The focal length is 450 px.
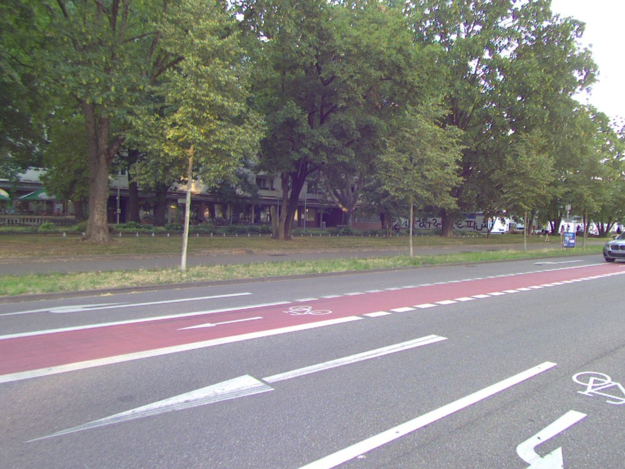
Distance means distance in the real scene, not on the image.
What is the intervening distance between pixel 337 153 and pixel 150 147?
8410 millimetres

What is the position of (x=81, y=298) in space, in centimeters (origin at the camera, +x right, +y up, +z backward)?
(-468, -123, -911)

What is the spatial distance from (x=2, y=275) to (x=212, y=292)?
543 centimetres

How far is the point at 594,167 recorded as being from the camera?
31236mm

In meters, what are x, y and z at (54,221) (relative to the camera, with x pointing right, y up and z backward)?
(-18.02, 0.92, -31.36)

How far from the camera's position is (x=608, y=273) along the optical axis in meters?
15.2

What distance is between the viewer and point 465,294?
10.0m

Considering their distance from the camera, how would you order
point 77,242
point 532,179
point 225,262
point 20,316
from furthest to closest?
point 532,179 > point 77,242 > point 225,262 > point 20,316

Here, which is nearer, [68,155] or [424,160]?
[424,160]

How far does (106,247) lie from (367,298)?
443 inches

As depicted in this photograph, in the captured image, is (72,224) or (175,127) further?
(72,224)

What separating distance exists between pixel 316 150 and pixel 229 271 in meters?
6.92

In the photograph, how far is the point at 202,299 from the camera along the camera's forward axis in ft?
30.0

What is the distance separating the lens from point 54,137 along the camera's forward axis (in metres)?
17.8

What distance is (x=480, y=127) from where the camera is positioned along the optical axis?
26255 millimetres

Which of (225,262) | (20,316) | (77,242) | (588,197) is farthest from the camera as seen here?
(588,197)

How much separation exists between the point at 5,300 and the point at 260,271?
6.33 meters

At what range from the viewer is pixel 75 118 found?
22.7 meters

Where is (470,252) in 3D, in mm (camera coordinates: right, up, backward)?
(8080, -901, -23048)

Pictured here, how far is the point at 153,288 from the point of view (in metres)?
10.4

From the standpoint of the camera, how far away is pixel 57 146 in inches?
753

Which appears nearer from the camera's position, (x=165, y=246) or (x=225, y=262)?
(x=225, y=262)

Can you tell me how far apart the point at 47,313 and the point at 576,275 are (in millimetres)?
14437
